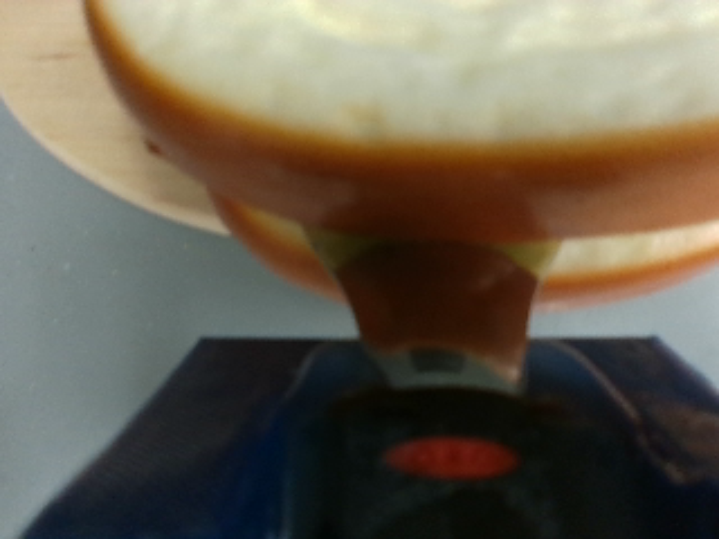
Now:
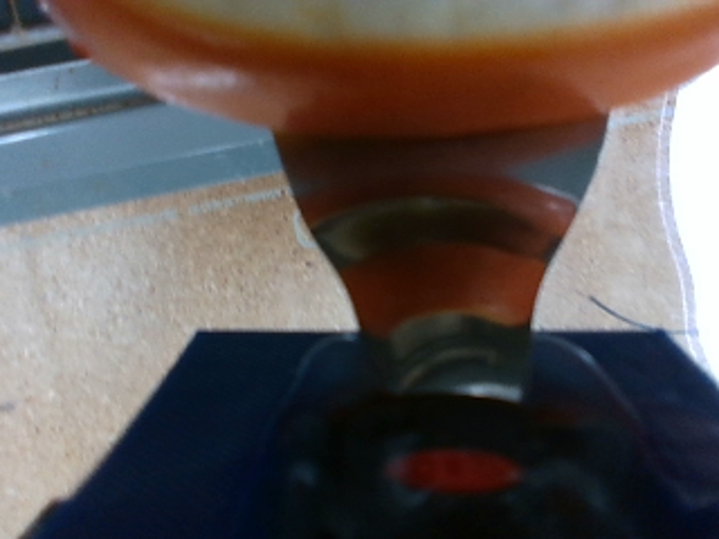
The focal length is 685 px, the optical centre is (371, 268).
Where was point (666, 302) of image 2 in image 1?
out of view
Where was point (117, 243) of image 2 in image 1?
out of view
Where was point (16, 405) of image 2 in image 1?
out of view
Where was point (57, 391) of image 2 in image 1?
out of view
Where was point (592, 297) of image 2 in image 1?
out of view
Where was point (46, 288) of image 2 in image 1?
out of view
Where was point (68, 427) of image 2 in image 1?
out of view
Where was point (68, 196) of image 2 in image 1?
out of view
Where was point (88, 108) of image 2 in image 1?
out of view
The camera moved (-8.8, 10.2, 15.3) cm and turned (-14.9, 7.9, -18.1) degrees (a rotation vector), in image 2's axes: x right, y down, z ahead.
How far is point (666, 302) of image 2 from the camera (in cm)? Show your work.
Same point in image 1: out of view, so can't triangulate
Depth: about 26.6 cm
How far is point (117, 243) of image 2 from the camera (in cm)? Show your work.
Same point in image 1: out of view, so can't triangulate
Depth: about 23.9 cm
